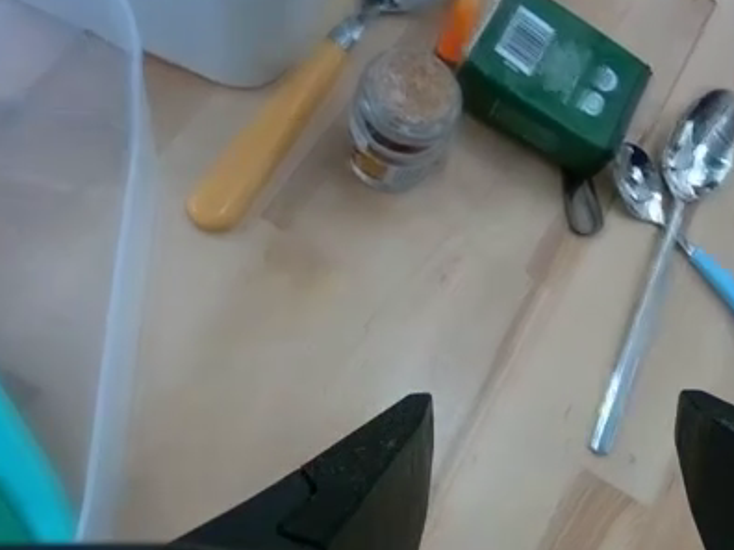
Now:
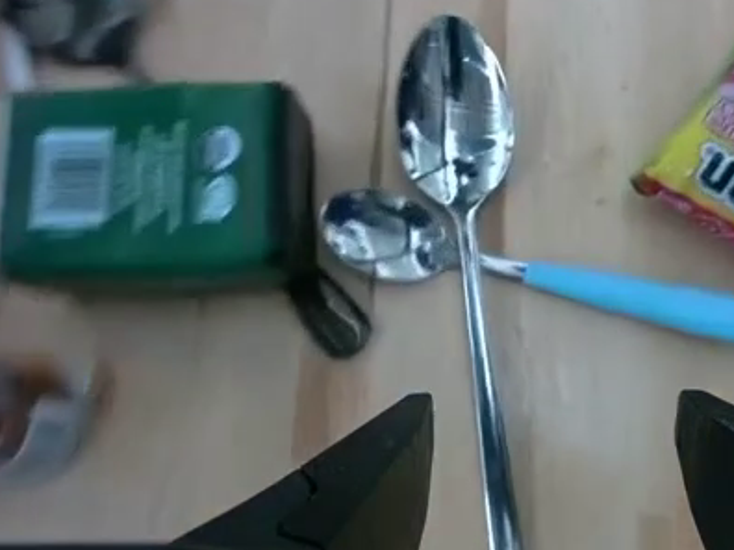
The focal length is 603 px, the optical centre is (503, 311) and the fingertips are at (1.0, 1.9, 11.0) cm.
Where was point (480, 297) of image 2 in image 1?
[667, 251]
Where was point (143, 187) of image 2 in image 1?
[556, 71]
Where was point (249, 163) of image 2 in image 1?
[616, 97]
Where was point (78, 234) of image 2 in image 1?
[517, 71]
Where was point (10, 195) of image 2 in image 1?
[489, 26]
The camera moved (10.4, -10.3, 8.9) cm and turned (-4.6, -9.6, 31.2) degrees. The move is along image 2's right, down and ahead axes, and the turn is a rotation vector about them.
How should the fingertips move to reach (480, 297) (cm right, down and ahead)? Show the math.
In image 1: (667, 251)
Lens distortion: small
With the camera's turn undone = (667, 251) rotated by (4.6, 9.6, -31.2) degrees = (707, 89)
Parallax in x = 707 − 480 = 227 px
Pixels from centre = 707 − 503 = 204 px
Depth = (focal length × move right − pixels from centre × move ahead) ÷ parallax = (603 × 10.4 − 204 × 8.9) ÷ 227 = (6271.2 − 1815.6) ÷ 227 = 4455.6 ÷ 227 = 19.6 cm
Right of the camera = (x − centre x) × depth ÷ focal length = (480 − 503) × 19.6 ÷ 603 = -0.7 cm
Down from the camera = (y − centre y) × depth ÷ focal length = (297 − 311) × 19.6 ÷ 603 = -0.5 cm
Offset = (right, down, depth) − fingertips = (-0.7, -0.5, 19.6) − (1.0, 1.9, 11.0) = (-1.7, -2.4, 8.6) cm
Would the fingertips close on that exact spot? no
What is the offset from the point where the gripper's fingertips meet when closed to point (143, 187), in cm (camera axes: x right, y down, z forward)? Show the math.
In image 1: (556, 71)
Lens distortion: small
With the camera's turn undone = (556, 71) rotated by (4.6, 9.6, -31.2) degrees = (505, -8)
Parallax in x = 505 − 143 = 362 px
Pixels from centre = 505 − 503 = 2 px
Depth = (focal length × move right − pixels from centre × move ahead) ÷ parallax = (603 × 10.4 − 2 × 8.9) ÷ 362 = (6271.2 − 17.8) ÷ 362 = 6253.4 ÷ 362 = 17.3 cm
Right of the camera ≈ -10.5 cm
Down from the camera ≈ -3.6 cm
Offset = (right, down, depth) − fingertips = (-10.5, -3.6, 17.3) − (1.0, 1.9, 11.0) = (-11.5, -5.5, 6.3) cm
Would the fingertips close on that exact spot? no
